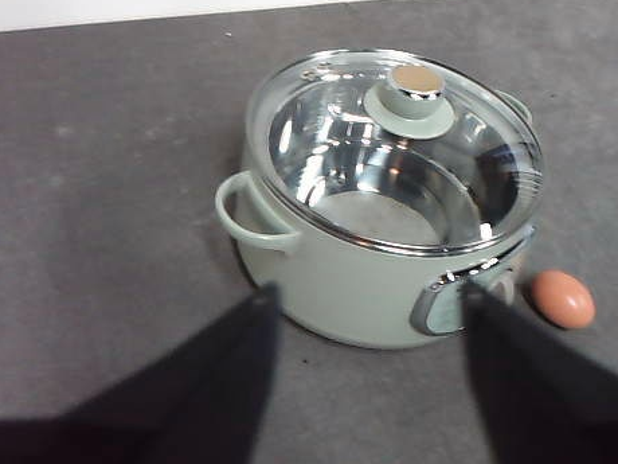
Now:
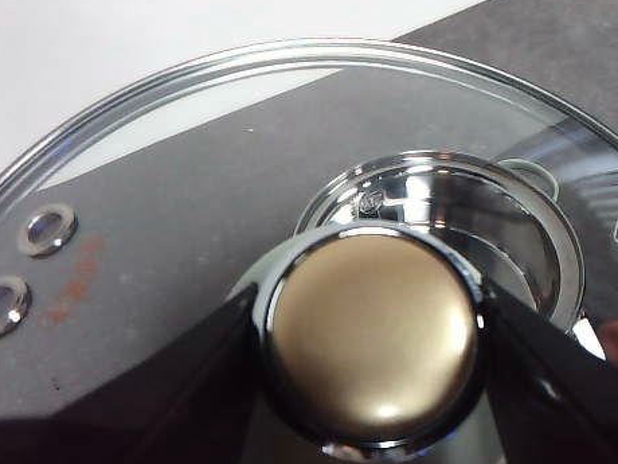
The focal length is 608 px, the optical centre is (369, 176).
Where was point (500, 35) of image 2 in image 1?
[491, 20]
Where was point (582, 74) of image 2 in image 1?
[562, 69]
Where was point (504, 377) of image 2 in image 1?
on the gripper
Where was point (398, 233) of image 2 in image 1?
moved
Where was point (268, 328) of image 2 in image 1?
moved
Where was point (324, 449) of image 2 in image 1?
moved
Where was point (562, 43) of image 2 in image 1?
[548, 40]
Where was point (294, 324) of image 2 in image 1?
moved
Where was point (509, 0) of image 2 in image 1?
out of view
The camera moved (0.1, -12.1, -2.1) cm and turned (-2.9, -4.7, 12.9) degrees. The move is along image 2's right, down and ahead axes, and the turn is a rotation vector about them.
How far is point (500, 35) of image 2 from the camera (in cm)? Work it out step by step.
Same point in image 1: (491, 20)
Lens distortion: small
Without the rotation = (491, 20) rotated by (2.9, 4.7, -12.9) degrees = (503, -46)
Shift in y = -46 − 35 = -81 px
Pixels from centre = -46 − 176 = -222 px
Depth = (focal length × move down − pixels from centre × move ahead) ÷ shift = (608 × (-12.1) − (-222) × (-2.1)) ÷ (-81) = (-7356.8 − 466.2) ÷ (-81) = -7823 ÷ (-81) = 96.6 cm
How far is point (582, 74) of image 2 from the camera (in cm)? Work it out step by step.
Same point in image 1: (562, 69)
Lens distortion: small
Without the rotation = (562, 69) rotated by (2.9, 4.7, -12.9) degrees = (587, -14)
Shift in y = -14 − 74 = -88 px
Pixels from centre = -14 − 176 = -190 px
Depth = (focal length × move down − pixels from centre × move ahead) ÷ shift = (608 × (-12.1) − (-190) × (-2.1)) ÷ (-88) = (-7356.8 − 399) ÷ (-88) = -7755.8 ÷ (-88) = 88.1 cm
